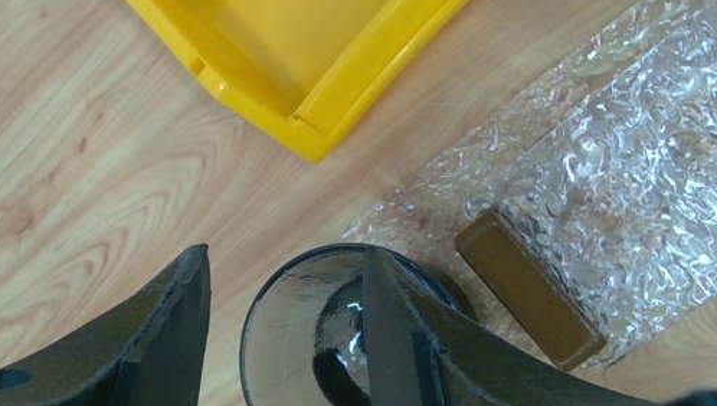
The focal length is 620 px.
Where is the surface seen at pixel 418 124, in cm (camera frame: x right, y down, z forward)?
(2.9, -4.0, 32.2)

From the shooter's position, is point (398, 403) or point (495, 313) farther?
point (495, 313)

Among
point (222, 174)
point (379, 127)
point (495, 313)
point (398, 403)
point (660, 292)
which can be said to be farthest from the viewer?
point (222, 174)

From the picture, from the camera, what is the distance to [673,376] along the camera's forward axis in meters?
0.285

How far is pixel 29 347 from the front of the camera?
1.269 ft

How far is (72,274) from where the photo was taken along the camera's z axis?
0.380 meters

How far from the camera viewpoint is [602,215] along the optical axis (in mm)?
291

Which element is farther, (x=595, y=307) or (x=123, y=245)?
(x=123, y=245)

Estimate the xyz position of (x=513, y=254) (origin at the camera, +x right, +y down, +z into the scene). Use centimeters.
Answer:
(5.3, 1.8, 22.6)

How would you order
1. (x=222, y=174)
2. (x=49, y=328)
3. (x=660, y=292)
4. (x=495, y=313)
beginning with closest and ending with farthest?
(x=660, y=292) < (x=495, y=313) < (x=222, y=174) < (x=49, y=328)

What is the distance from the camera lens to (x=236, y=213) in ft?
1.143

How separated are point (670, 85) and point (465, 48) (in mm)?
92

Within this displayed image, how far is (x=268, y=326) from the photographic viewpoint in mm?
229

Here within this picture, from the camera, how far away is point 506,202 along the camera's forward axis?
0.998ft

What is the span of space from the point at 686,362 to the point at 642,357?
0.65 inches

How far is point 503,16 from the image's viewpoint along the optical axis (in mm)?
312

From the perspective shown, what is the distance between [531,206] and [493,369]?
0.746 feet

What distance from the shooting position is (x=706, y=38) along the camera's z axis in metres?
0.285

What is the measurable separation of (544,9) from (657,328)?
0.154m

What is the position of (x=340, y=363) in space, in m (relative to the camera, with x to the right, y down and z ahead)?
(-0.009, 0.070, 0.275)

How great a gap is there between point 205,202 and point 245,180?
2.8 cm

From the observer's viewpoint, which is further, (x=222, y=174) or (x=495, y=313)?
(x=222, y=174)
